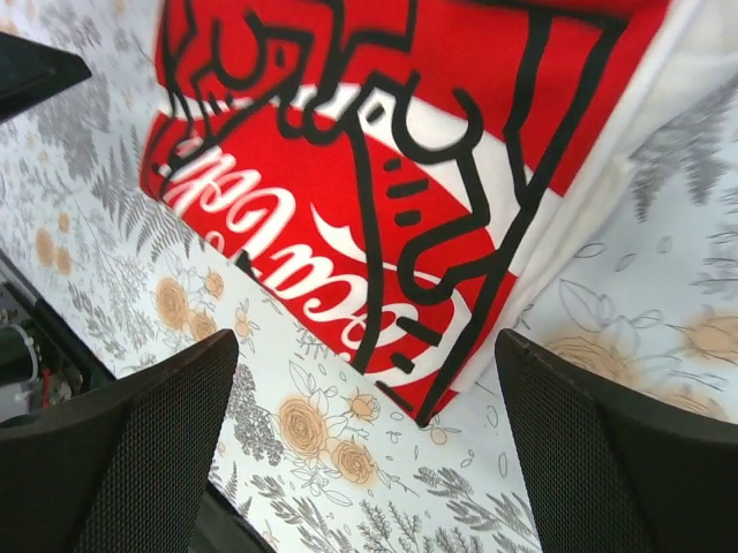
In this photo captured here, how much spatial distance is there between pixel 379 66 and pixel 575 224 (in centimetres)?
10.5

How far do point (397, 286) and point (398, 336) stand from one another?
0.90 inches

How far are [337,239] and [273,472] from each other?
0.629ft

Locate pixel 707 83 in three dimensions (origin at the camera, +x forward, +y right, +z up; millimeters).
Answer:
(146, 110, 64)

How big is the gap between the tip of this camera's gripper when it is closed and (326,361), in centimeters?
12.8

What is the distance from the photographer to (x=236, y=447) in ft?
1.090

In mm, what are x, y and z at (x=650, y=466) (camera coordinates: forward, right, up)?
(66, 42, -27)

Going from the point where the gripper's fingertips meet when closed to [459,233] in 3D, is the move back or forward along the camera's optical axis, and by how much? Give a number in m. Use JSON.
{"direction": "forward", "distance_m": 0.031}

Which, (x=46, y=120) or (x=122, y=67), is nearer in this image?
(x=122, y=67)

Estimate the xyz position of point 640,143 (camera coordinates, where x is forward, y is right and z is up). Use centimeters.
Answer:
(16.1, 9.8, 5.0)

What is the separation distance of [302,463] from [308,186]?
7.26 inches

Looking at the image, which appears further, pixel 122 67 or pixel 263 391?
pixel 122 67

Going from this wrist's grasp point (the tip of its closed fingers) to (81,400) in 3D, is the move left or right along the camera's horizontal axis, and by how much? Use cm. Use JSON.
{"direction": "left", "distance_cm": 5.6}

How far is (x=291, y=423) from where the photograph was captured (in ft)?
0.973

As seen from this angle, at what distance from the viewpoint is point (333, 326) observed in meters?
0.219

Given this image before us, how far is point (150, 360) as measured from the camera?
1.246 feet

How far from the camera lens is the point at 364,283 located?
205mm

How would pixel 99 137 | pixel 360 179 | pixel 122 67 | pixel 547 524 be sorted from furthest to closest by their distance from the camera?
1. pixel 99 137
2. pixel 122 67
3. pixel 360 179
4. pixel 547 524

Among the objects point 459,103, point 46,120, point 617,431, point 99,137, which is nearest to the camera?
point 617,431

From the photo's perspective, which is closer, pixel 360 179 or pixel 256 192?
pixel 360 179

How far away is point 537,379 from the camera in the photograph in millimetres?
111

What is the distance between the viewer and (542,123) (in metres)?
0.153

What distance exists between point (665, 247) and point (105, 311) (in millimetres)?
428

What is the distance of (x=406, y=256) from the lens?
194 mm

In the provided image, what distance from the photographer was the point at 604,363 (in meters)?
0.188

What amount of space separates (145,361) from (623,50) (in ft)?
1.280

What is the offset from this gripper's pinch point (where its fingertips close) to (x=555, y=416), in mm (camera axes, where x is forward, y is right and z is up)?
(-49, 43, -11)
